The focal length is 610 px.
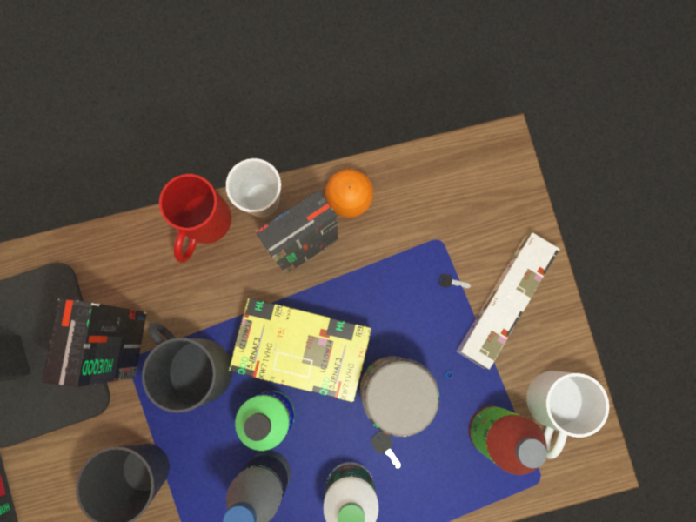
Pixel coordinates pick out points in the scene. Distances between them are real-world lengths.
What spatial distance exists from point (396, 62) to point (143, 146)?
695 millimetres

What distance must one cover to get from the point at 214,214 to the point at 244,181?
0.091 metres

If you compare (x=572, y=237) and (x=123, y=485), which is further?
(x=572, y=237)

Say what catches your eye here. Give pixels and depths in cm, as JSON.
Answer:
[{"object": "jar", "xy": [399, 396], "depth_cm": 69.1}, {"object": "box", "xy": [300, 350], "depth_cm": 78.4}]

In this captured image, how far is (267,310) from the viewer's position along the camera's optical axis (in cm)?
79.1

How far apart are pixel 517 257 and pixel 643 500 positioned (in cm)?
99.2

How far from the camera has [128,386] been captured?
837 mm

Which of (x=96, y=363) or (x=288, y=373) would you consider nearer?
(x=96, y=363)

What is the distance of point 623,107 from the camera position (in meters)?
1.608

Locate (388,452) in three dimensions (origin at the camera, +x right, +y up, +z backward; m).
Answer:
(0.054, -0.257, -0.823)

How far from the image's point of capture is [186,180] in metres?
0.790

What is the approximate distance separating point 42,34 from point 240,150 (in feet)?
2.038

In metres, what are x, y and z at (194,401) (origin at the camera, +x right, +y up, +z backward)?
(-0.208, -0.190, -0.830)

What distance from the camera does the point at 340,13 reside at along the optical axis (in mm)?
1641

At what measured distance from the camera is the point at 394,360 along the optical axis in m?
0.714

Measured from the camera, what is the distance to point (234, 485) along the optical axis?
676 millimetres

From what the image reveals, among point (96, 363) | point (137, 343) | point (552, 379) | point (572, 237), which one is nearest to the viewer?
point (96, 363)

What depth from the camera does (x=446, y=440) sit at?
82.9 centimetres
